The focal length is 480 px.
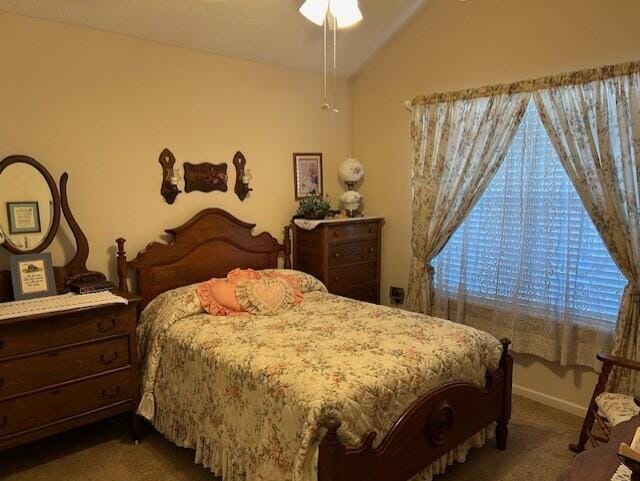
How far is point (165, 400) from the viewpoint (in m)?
2.65

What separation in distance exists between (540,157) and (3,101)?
3.20m

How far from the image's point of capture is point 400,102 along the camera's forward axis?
3.92m

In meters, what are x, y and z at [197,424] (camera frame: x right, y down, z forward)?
(-0.62, 0.93, 2.41)

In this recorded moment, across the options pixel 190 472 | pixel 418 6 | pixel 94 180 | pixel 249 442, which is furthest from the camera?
pixel 418 6

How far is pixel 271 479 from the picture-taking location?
77.2 inches

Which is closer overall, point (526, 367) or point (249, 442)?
point (249, 442)

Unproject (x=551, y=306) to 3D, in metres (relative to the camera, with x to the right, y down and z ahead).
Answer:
(1.53, 0.44, 3.17)

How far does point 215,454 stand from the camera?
90.7 inches

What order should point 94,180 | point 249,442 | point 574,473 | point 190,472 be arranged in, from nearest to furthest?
point 574,473 < point 249,442 < point 190,472 < point 94,180

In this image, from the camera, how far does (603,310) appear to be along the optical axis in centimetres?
296

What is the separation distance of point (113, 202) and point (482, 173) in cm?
246

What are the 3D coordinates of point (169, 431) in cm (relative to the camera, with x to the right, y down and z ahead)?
(-82, 104, 261)

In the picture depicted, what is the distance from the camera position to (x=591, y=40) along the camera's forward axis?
2.83 metres

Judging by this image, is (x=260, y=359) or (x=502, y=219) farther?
(x=502, y=219)

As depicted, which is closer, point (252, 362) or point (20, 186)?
point (252, 362)

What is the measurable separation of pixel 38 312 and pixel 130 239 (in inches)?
34.2

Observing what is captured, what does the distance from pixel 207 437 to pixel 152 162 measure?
5.84 ft

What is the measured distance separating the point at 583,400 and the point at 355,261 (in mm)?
1864

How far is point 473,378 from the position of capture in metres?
2.42

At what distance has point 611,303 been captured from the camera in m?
2.93

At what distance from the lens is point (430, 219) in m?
3.68

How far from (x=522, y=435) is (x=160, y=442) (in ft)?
6.97
